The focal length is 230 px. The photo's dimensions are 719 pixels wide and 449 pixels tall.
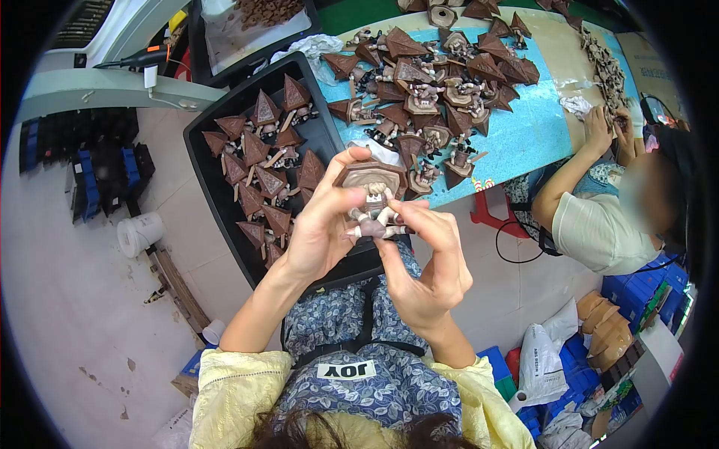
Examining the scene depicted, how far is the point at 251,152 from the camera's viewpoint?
41.2 centimetres

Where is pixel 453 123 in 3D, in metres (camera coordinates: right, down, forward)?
(0.191, -0.198, 0.365)

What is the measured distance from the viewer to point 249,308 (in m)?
0.23

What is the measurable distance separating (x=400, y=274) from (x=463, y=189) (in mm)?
355

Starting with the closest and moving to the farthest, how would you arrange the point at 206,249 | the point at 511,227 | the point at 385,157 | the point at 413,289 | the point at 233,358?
the point at 413,289
the point at 233,358
the point at 385,157
the point at 511,227
the point at 206,249

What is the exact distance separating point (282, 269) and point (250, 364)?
0.514ft

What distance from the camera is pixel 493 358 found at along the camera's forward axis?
4.357 ft

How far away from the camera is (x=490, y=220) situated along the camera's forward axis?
0.96 meters

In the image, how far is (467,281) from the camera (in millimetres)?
169

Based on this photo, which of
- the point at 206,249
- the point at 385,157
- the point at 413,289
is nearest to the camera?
the point at 413,289

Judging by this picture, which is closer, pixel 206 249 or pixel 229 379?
pixel 229 379

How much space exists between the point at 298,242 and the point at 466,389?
254 millimetres

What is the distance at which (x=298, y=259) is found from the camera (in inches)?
7.38

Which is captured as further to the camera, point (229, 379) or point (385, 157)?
point (385, 157)

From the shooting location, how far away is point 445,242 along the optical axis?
0.15 m

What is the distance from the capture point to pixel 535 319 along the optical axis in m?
1.23

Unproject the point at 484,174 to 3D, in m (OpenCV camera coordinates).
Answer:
(0.293, -0.124, 0.437)

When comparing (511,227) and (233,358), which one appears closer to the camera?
(233,358)

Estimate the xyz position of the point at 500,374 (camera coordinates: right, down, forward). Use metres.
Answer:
(1.071, 1.026, 1.158)

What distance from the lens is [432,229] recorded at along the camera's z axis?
0.16 m

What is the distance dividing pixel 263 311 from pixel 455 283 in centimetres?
19.5

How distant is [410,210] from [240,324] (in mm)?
236

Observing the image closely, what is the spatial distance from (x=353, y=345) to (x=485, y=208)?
0.92 meters
